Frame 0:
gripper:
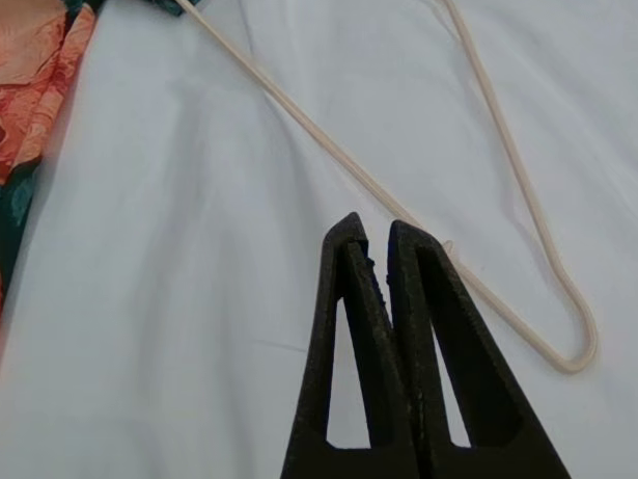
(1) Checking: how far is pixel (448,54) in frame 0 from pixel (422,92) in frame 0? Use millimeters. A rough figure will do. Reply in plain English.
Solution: Approximately 28 mm.
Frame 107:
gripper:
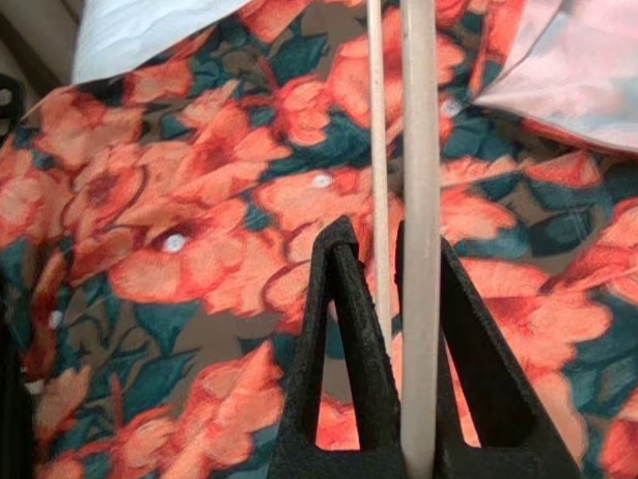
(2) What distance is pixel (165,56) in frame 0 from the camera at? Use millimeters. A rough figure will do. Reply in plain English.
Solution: Its depth is about 330 mm.
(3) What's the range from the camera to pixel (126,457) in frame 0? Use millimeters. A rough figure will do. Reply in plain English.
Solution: I'd say 240 mm.
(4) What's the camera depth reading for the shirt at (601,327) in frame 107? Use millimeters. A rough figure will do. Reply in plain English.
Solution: About 320 mm.
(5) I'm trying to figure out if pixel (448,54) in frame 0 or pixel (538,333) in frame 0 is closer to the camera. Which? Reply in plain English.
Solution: pixel (538,333) in frame 0
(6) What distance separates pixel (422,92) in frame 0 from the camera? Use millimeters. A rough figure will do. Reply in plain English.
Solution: 315 mm or so.
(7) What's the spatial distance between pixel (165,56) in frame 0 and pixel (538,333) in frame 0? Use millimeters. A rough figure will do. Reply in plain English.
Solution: They're about 215 mm apart.
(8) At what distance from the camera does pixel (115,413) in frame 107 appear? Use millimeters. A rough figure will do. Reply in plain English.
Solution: Maybe 396 mm.
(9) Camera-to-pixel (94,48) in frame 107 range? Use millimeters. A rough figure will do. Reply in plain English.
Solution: 678 mm.
